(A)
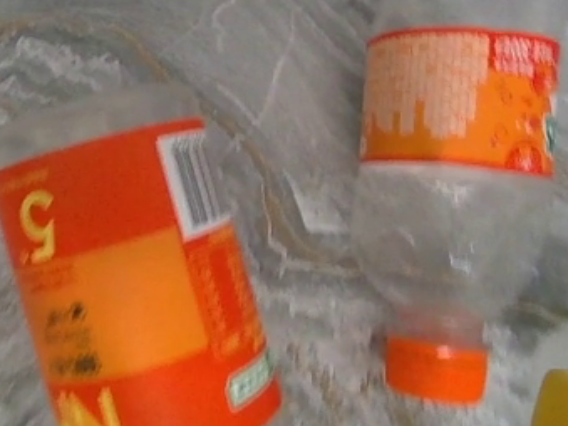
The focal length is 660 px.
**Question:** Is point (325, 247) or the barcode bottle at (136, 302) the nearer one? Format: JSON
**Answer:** {"answer": "barcode bottle at (136, 302)"}

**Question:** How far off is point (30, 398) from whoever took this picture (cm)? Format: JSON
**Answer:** {"answer_cm": 18.9}

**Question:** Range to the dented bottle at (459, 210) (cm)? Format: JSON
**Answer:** {"answer_cm": 19.5}

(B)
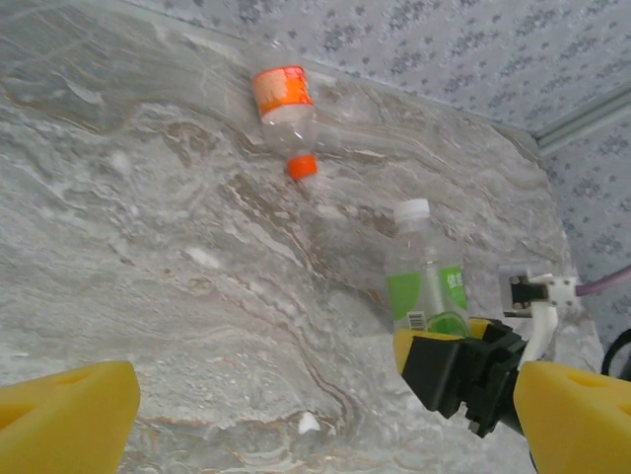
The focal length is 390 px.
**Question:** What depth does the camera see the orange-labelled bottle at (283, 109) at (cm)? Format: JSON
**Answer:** {"answer_cm": 39.4}

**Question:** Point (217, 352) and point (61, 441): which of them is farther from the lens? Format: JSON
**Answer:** {"answer": "point (217, 352)"}

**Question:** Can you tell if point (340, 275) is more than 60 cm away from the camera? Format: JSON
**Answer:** {"answer": false}

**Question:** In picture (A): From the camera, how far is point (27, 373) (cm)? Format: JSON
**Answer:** {"answer_cm": 19.0}

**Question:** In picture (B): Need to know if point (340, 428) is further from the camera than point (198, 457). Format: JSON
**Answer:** {"answer": true}

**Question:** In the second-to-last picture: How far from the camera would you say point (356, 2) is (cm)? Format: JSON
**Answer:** {"answer_cm": 24.7}

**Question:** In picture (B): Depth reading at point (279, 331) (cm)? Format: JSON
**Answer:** {"answer_cm": 36.8}

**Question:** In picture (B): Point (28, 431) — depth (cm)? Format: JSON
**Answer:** {"answer_cm": 6.2}

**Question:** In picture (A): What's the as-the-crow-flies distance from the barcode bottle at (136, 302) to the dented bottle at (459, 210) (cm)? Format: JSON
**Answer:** {"answer_cm": 9.9}

